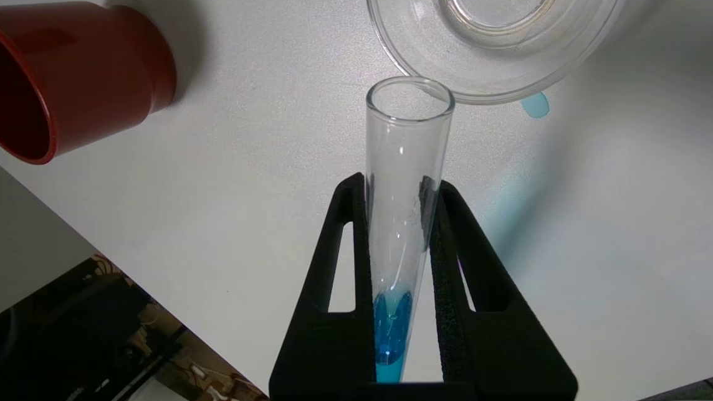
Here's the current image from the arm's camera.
range to the dark red cup at (60, 75) (centimetres):
20
the container at (588, 47) camera depth (centimetres):
14
further back: the surface at (285, 179) or the surface at (69, 66):
surface at (285, 179)
estimated depth of the surface at (673, 220) (centimetres):
18
sensor-to-surface at (692, 193) distance (centimetres):
17
